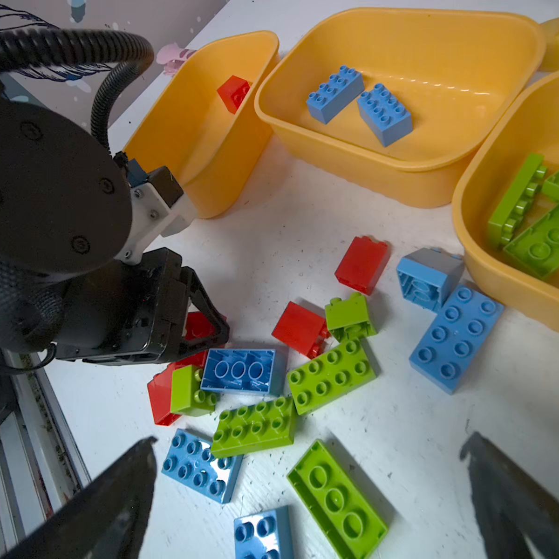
Reading the photo left to right like a line of English text, do you come to the small red lego near (365, 259) before or after the photo's centre?
after
Which way in the image would the small green brick near (256, 427) need to slide to cover the small red lego near (365, 259), left or right?
right
